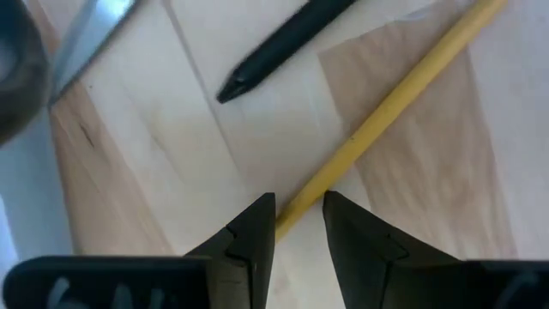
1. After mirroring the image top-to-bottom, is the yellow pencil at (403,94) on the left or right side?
right
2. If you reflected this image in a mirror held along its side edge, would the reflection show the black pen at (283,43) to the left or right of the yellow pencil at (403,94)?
right
